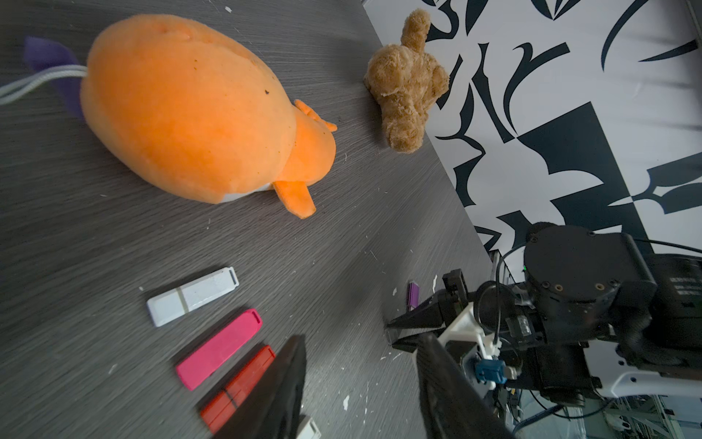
farther from viewpoint the point at 394,259 vs the point at 305,329 = point at 394,259
point-to-point distance the point at 627,297–the point at 305,329 (millimetres) = 260
the point at 369,340 depth (millimetres) = 282
depth to the point at 550,381 (millimetres) = 378
line length the point at 291,162 to the point at 369,340 (millimetres) = 204
distance from camera to the point at 263,379 (millimetres) = 70
Euclidean the point at 394,259–the point at 263,379 (millimetres) = 305
